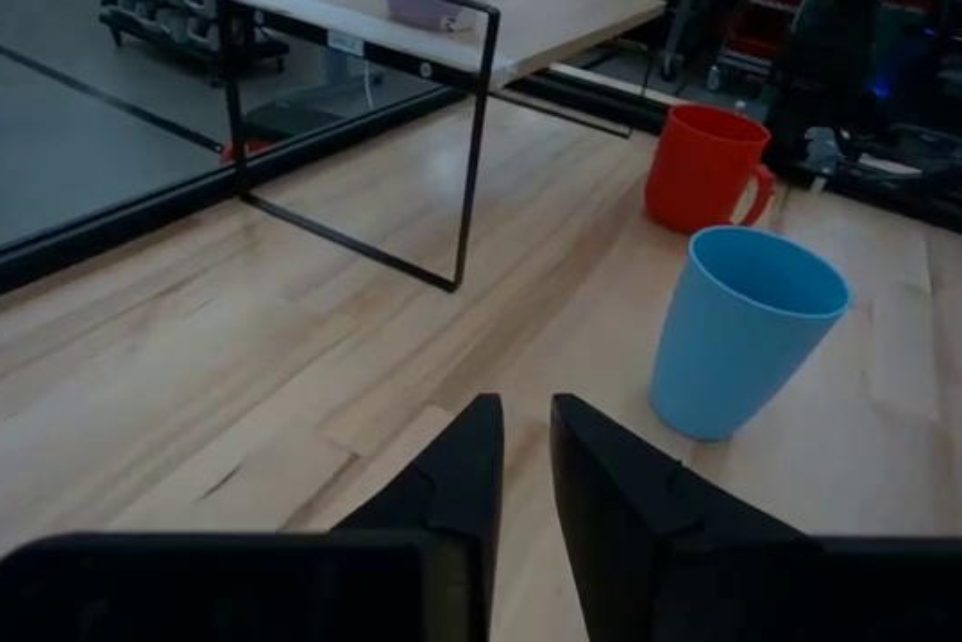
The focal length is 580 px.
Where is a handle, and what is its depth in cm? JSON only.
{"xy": [764, 176], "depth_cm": 45.8}
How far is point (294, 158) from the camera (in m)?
0.507
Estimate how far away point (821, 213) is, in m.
0.586
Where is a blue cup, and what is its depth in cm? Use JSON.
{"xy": [767, 283], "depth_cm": 31.2}
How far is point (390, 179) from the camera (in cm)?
52.2
